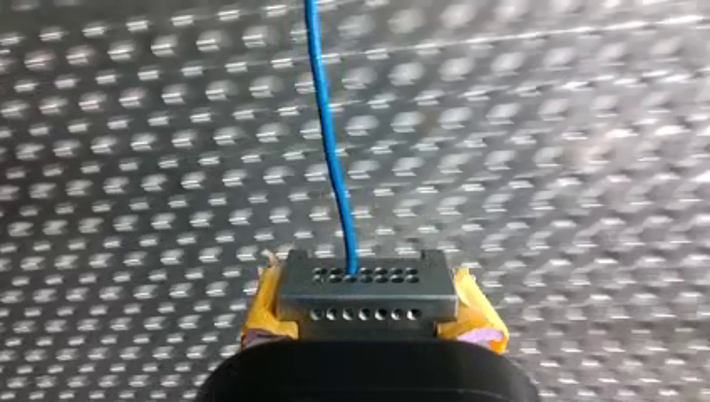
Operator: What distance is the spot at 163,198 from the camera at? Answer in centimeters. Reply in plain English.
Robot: The camera sees the spot at 163,198 at a depth of 24.4 centimeters.
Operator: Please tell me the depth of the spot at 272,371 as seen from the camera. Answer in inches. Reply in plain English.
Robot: The distance from the camera to the spot at 272,371 is 3.1 inches.
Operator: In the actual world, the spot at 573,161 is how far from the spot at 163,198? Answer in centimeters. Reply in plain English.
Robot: The distance separating the spot at 573,161 and the spot at 163,198 is roughly 18.8 centimeters.
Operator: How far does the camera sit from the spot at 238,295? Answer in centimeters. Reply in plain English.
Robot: From where the picture was taken, the spot at 238,295 is about 26.3 centimeters away.
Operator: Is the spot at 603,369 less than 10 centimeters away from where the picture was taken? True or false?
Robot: false
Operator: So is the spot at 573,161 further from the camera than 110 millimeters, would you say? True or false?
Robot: true
